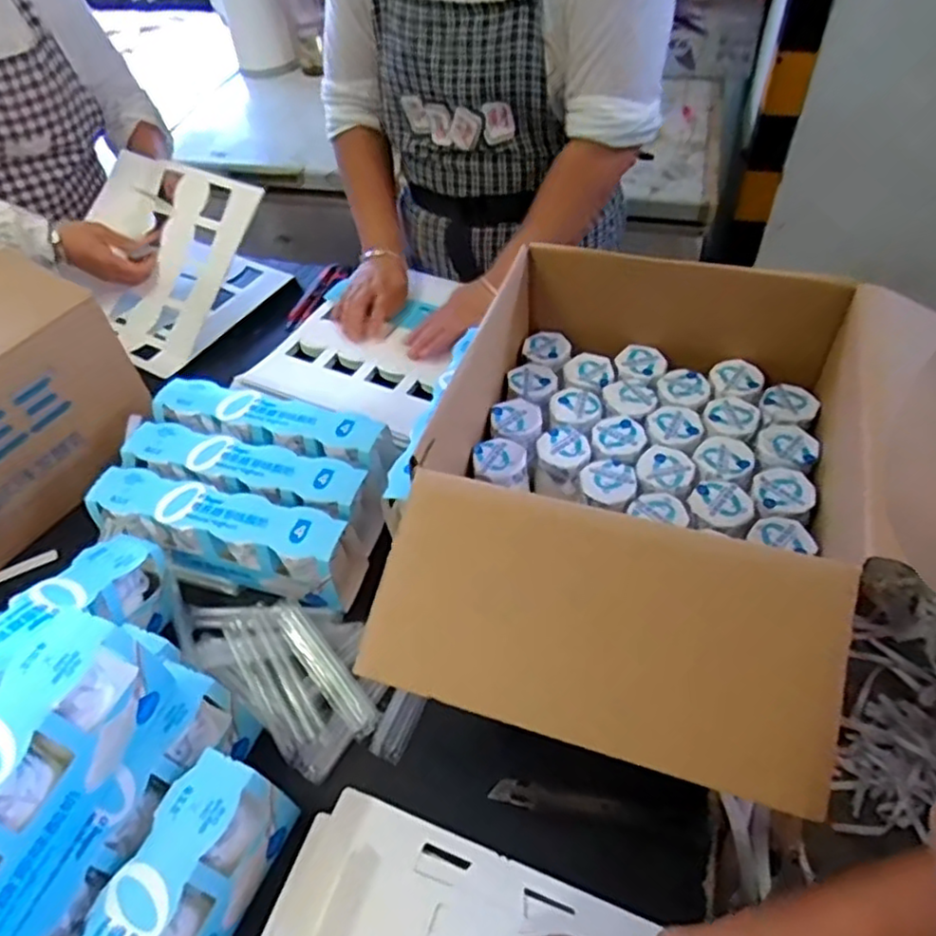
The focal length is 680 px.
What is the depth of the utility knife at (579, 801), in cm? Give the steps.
Opposite edges: (494, 784), (671, 817)
Real size parallel to the image plane ≈ 14.5 cm
Apparent size = √((671 − 494)² + (817 − 784)²) = 180 px
Depth = focal length × real size ÷ apparent size = 680 × 14.5 ÷ 180 = 54.8 cm
